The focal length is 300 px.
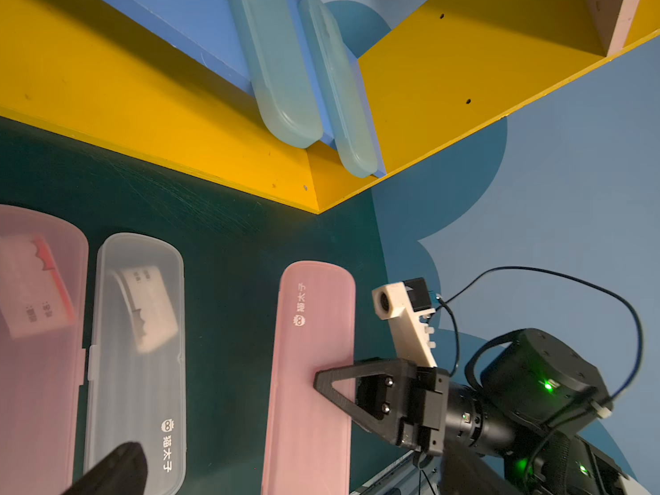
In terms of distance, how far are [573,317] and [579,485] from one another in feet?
1.479

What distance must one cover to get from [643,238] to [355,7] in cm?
62.1

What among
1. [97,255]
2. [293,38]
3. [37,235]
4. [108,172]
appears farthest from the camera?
[293,38]

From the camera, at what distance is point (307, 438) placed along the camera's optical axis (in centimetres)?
24.6

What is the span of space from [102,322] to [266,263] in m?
0.222

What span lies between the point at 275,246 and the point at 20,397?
0.319 meters

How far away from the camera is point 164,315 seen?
26.0 centimetres

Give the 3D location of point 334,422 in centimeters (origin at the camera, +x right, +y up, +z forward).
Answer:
(0.3, -14.7, 25.6)

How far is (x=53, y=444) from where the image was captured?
0.169 meters

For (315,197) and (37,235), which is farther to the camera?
(315,197)

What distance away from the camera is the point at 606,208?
62.7cm

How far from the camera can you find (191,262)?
1.041 feet

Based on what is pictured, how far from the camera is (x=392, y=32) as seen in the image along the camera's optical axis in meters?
0.507

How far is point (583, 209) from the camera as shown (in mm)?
645

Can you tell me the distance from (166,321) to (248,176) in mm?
230

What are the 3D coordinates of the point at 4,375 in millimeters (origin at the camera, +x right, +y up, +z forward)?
(-209, -76, 160)

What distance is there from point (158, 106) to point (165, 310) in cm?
21.8

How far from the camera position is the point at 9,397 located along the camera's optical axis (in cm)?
15.9

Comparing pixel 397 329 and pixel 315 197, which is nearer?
pixel 397 329

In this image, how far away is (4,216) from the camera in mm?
187

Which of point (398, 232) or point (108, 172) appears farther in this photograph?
point (398, 232)

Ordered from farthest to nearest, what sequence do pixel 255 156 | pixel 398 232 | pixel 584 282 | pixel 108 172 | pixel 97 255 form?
pixel 398 232, pixel 584 282, pixel 255 156, pixel 108 172, pixel 97 255

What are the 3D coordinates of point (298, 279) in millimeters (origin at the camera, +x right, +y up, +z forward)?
(-32, -31, 289)
